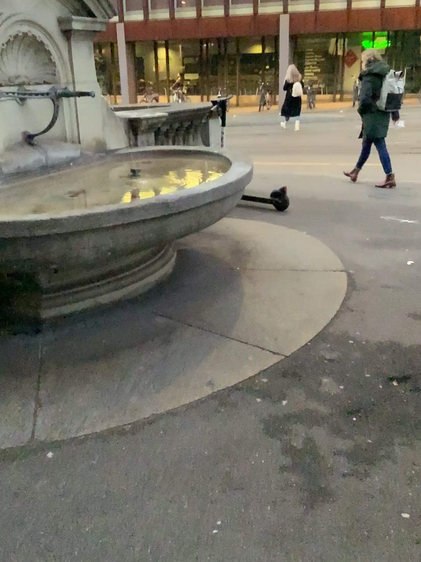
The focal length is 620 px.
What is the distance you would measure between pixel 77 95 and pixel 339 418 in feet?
11.0

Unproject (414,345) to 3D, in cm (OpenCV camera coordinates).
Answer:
(112, 36, 340)

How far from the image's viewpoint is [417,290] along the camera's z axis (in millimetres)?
4220

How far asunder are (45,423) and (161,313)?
1.32 meters

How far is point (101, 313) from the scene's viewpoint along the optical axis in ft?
12.8

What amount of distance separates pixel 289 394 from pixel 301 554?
1032 millimetres

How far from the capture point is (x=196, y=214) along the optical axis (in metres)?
3.85

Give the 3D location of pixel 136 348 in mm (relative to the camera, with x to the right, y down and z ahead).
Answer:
(-412, 372, 3413)

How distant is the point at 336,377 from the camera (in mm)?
3073

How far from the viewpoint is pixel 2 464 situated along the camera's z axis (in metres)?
2.42

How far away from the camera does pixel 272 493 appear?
7.31 ft

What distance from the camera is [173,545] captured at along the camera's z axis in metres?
1.99

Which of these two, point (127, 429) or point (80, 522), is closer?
point (80, 522)

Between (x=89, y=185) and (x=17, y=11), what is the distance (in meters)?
1.20

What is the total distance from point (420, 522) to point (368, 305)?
2.06m

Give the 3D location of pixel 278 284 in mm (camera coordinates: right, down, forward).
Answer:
(473, 25, 4324)

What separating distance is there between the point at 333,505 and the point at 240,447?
0.48 meters

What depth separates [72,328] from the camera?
3.69 metres

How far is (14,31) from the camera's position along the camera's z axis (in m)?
4.04
